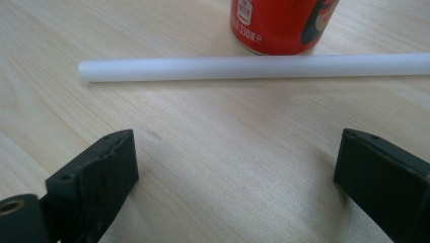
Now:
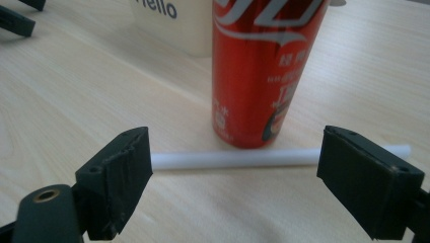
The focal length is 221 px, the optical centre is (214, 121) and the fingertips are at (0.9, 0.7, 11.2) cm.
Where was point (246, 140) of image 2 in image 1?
[280, 42]
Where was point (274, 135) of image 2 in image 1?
[317, 35]
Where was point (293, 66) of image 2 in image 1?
out of view
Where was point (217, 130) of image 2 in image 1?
[238, 29]
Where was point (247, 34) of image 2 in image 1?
out of view
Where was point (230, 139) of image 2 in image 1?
[257, 39]
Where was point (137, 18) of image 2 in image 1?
out of view
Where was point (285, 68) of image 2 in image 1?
out of view
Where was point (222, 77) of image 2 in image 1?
out of view
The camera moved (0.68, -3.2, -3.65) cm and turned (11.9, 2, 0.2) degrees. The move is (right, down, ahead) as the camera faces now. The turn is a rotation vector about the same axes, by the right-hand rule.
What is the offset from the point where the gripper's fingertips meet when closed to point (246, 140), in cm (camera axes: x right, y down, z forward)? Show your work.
Same point in image 1: (280, 42)
Lens distortion: small
With the camera's turn undone = (280, 42) rotated by (-11.9, -2, -0.2) degrees = (268, 91)
Parallax in y = 91 - 140 = -49 px
Pixels from centre = 91 - 121 = -30 px
Depth = (focal length · move down - pixels from centre · move ahead) / parallax = (221 · (-3.2) - (-30) · (-3.65)) / (-49) = (-707.2 - 109.5) / (-49) = -816.7 / (-49) = 16.7 cm
Right of the camera = (x - centre x) · depth / focal length = (246 - 214) · 16.7 / 221 = 2.4 cm
Down from the camera = (y - centre y) · depth / focal length = (140 - 121) · 16.7 / 221 = 1.4 cm
Offset = (right, down, depth) - fingertips = (2.4, 1.4, 16.7) - (0.9, 0.7, 11.2) = (1.5, 0.7, 5.5) cm
Between the fingers? no
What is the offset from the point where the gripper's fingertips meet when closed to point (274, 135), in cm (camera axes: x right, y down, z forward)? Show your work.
Same point in image 1: (317, 35)
Lens distortion: small
With the camera's turn undone = (317, 35) rotated by (-11.9, -2, -0.2) degrees = (302, 85)
Parallax in y = 85 - 135 = -50 px
Pixels from centre = 85 - 121 = -36 px
Depth = (focal length · move down - pixels from centre · move ahead) / parallax = (221 · (-3.2) - (-36) · (-3.65)) / (-50) = (-707.2 - 131.4) / (-50) = -838.6 / (-50) = 16.8 cm
Right of the camera = (x - centre x) · depth / focal length = (274 - 214) · 16.8 / 221 = 4.6 cm
Down from the camera = (y - centre y) · depth / focal length = (135 - 121) · 16.8 / 221 = 1.1 cm
Offset = (right, down, depth) - fingertips = (4.6, 1.1, 16.8) - (0.9, 0.7, 11.2) = (3.7, 0.4, 5.6) cm
Between the fingers? no
